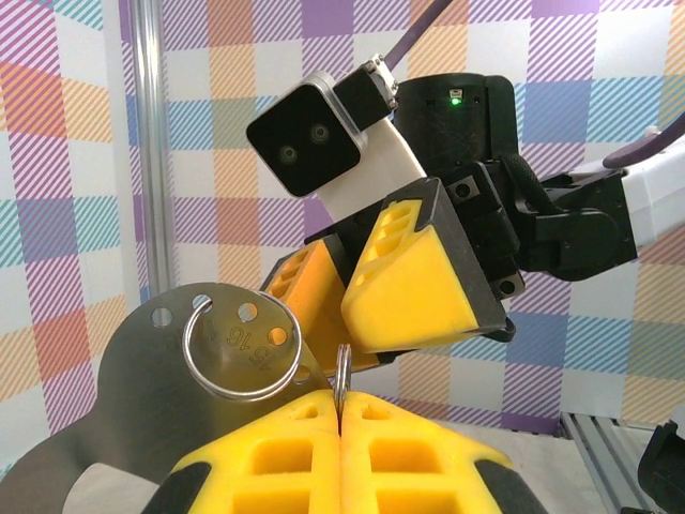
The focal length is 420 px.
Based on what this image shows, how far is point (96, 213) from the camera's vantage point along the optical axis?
0.69 m

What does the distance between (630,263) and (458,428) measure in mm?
358

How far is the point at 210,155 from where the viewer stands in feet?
2.56

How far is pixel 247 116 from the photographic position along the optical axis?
748 mm

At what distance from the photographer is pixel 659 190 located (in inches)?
10.03

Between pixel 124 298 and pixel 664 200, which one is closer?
pixel 664 200

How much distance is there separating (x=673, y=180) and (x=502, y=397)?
533mm

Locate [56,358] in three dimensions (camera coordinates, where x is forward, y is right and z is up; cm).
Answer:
(62.8, -42.3, -15.1)

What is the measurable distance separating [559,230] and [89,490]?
579 mm

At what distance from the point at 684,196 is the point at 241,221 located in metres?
0.66

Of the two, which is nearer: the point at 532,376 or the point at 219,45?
the point at 532,376

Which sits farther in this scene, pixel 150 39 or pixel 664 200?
pixel 150 39

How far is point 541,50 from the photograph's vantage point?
0.61m

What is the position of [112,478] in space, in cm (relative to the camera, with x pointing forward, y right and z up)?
(52.1, -28.0, -27.5)

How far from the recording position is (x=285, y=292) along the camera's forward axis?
155 millimetres

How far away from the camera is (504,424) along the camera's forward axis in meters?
0.71

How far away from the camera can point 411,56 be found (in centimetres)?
65.7
